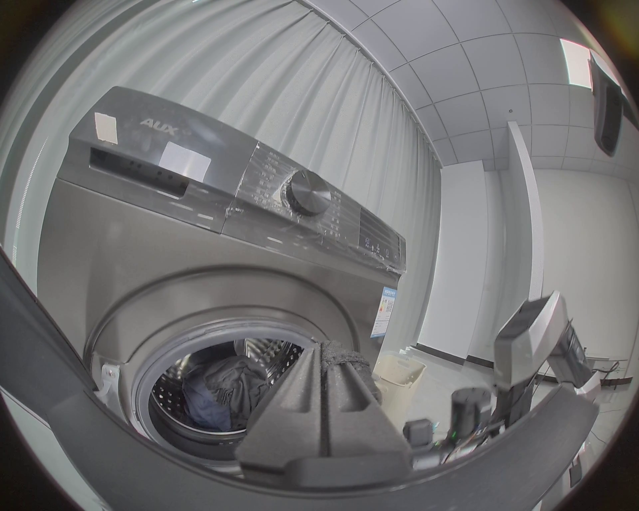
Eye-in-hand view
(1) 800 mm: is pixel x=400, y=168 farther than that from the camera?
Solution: Yes.
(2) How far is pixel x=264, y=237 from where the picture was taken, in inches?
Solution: Approx. 7.3 in.
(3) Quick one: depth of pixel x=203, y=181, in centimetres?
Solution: Approx. 13.7 cm.
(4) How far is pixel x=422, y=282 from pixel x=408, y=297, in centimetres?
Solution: Approx. 38.2 cm.
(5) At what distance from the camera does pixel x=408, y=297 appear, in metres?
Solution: Approx. 1.694 m.
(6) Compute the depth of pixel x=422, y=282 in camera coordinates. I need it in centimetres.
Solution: Approx. 190.2 cm.
